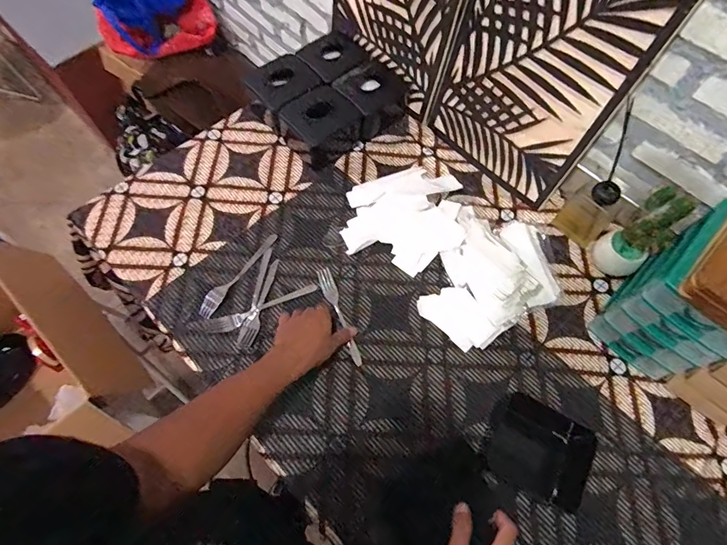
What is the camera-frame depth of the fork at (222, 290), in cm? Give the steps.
Edge pixels: (272, 234), (201, 316)
Real span across the line of sight ≈ 19.1 cm
Span in pixels = √((272 − 201)² + (316 − 234)²) = 108 px
Focal length ≈ 420 px
Distance from the camera = focal length × real span ÷ span in pixels = 420 × 19.1 ÷ 108 = 74.3 cm
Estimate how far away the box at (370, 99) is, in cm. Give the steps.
Edge pixels: (355, 68), (388, 129)
Real span across the line of sight ≈ 14.7 cm
Span in pixels = √((388 − 355)² + (129 − 68)²) = 69 px
Distance from the camera = focal length × real span ÷ span in pixels = 420 × 14.7 ÷ 69 = 89.5 cm
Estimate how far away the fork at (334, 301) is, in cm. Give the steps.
Edge pixels: (320, 268), (361, 365)
Real span across the line of sight ≈ 18.2 cm
Span in pixels = √((361 − 320)² + (365 − 268)²) = 105 px
Distance from the camera = focal length × real span ÷ span in pixels = 420 × 18.2 ÷ 105 = 72.8 cm
